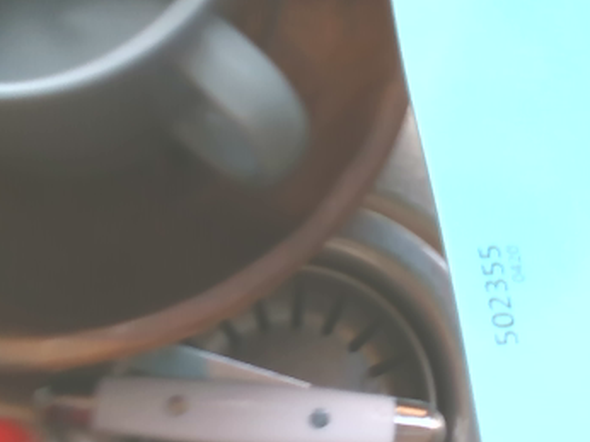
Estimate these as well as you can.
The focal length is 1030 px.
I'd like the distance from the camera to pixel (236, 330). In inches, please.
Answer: 10.6 inches
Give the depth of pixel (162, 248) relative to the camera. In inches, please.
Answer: 9.7 inches
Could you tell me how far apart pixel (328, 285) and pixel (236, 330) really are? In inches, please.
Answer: 1.0 inches
